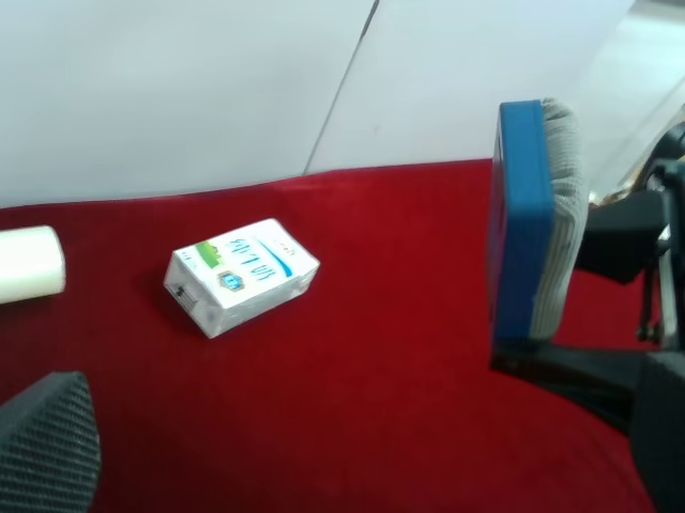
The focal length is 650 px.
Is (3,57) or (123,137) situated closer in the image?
(3,57)

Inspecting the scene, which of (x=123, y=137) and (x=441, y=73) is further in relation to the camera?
(x=441, y=73)

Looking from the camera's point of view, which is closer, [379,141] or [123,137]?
[123,137]

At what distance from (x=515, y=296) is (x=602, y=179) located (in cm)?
129.2

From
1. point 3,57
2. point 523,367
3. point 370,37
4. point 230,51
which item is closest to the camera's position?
point 523,367

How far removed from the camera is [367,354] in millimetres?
569

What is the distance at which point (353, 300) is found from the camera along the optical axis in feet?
2.00

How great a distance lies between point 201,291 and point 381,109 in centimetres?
32.7

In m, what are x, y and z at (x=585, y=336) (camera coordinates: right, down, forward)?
(0.261, 0.085, 0.714)

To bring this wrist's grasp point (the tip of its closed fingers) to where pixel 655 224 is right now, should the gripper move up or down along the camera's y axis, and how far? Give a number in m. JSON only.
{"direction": "up", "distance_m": 0.042}

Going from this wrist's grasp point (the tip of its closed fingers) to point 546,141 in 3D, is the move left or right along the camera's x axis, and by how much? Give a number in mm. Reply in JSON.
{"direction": "right", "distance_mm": 65}

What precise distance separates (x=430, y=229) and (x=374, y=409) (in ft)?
0.90

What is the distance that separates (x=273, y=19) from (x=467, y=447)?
0.39m

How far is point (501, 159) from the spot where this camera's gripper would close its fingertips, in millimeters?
135

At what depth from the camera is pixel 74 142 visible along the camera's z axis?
0.53m

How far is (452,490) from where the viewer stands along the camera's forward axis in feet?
1.65

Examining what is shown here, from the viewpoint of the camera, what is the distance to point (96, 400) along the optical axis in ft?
1.45

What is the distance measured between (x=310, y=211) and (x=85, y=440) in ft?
1.87

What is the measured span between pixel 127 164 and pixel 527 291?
0.42m

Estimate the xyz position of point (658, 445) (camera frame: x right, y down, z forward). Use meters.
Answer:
(0.053, 0.032, 0.111)

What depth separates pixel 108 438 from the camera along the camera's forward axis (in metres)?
0.43

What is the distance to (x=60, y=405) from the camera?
0.347ft

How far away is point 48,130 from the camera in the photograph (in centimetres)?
50.4

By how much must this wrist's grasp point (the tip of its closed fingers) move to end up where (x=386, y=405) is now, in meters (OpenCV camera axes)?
(0.030, 0.094, 0.417)

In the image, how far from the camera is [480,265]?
0.73 meters

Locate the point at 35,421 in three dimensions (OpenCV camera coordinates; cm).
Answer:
(-4.6, 2.5, 9.9)

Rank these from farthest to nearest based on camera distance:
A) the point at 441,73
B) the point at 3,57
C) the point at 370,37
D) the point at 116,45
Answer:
the point at 441,73 → the point at 370,37 → the point at 116,45 → the point at 3,57
